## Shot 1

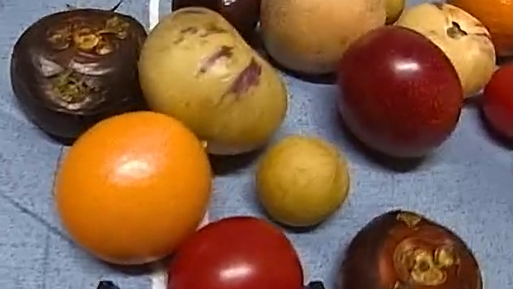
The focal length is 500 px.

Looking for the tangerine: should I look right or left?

left

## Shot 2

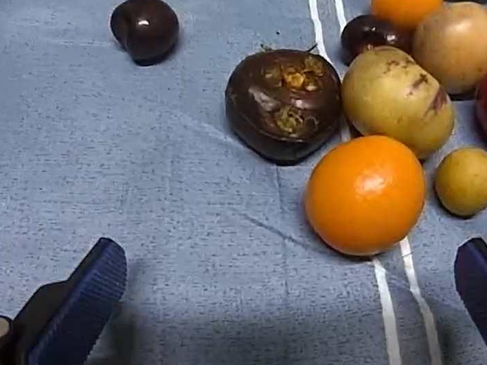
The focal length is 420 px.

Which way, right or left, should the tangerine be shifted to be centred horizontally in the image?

left

